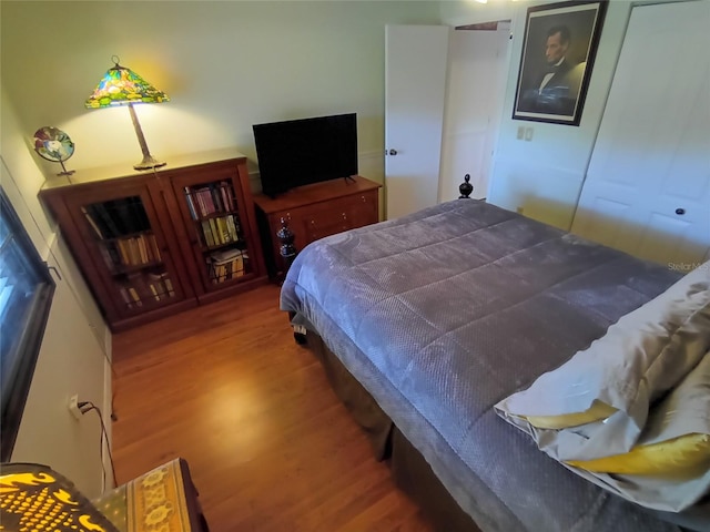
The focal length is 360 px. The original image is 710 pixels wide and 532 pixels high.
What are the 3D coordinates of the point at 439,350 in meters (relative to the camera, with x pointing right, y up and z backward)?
(0.30, -0.30, -1.24)

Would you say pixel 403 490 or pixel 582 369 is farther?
pixel 403 490

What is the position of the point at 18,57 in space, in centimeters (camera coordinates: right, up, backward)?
(-196, 122, -207)

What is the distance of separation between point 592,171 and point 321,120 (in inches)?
80.9

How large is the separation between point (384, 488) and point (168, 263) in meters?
2.03

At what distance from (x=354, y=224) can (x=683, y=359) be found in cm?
253

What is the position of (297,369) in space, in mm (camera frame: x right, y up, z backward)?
(-345, -626, -2152)

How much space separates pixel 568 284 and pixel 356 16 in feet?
8.95

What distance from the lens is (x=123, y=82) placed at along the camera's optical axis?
2033mm

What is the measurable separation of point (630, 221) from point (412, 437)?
223 centimetres

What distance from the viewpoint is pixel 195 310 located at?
271 cm

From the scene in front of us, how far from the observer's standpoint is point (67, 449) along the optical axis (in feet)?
4.19

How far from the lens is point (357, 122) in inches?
132

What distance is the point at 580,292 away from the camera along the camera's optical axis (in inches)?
59.3

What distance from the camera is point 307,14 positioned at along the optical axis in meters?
2.76

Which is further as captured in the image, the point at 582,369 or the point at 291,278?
the point at 291,278

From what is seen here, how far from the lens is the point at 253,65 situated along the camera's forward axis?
107 inches

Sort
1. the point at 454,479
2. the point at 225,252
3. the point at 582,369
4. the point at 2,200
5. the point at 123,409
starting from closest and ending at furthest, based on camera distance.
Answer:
the point at 582,369 < the point at 454,479 < the point at 2,200 < the point at 123,409 < the point at 225,252

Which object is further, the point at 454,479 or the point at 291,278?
the point at 291,278

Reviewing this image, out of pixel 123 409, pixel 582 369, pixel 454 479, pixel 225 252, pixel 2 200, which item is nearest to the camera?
pixel 582 369

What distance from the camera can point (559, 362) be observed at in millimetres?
1168

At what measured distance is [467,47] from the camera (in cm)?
358

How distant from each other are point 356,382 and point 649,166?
89.1 inches
